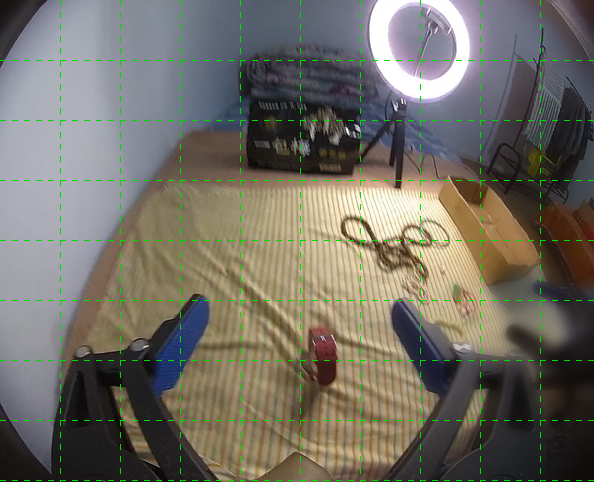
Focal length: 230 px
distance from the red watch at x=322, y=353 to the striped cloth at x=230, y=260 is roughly 17.9 cm
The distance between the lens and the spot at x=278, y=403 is 18.5 cm.
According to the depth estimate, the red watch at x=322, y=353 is 18.2 cm from the camera.
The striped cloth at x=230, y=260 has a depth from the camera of 30.2 cm.
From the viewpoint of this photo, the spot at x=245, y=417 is 16.9 cm away.
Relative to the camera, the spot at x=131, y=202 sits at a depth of 36.9 cm.
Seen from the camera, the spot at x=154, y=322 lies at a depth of 22.5 cm.
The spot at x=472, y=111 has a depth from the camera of 136.5 cm.
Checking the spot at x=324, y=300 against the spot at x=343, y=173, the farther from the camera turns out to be the spot at x=343, y=173.
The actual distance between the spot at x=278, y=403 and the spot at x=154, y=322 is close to 17.2 cm.
